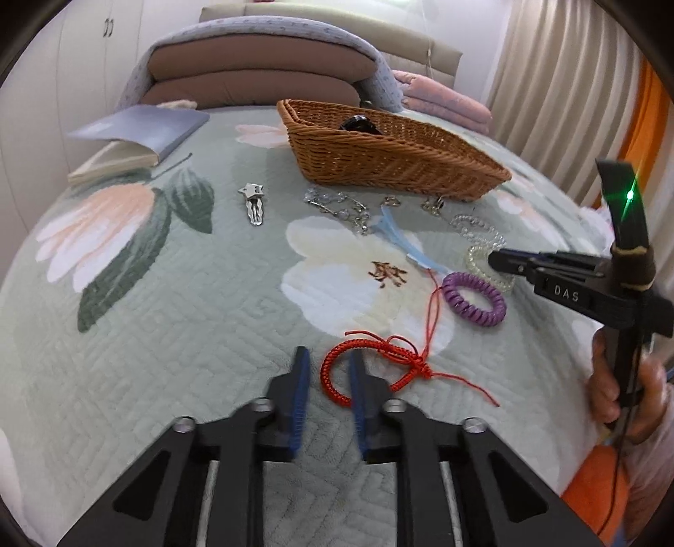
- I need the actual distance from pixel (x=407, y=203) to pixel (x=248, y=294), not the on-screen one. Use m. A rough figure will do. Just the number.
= 0.19
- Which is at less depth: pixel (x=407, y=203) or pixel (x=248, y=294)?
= pixel (x=248, y=294)
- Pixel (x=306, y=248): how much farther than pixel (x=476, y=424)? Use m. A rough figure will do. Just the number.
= 0.12
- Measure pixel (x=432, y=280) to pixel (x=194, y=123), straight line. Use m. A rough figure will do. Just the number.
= 0.45
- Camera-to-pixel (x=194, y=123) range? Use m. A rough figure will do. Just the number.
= 0.34
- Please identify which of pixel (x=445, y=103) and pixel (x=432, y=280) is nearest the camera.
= pixel (x=432, y=280)
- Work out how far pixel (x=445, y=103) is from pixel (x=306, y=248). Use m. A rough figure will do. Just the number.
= 1.46
